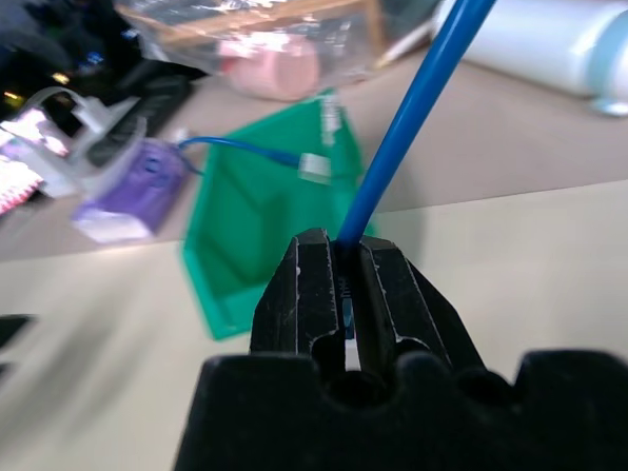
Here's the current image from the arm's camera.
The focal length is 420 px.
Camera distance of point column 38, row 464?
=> about 31.6 centimeters
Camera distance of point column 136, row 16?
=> about 47.6 centimeters
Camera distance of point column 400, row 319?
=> about 6.9 centimeters
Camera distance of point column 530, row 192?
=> about 26.8 centimeters
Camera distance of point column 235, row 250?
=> about 31.0 centimeters
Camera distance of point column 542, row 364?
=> about 6.1 centimeters
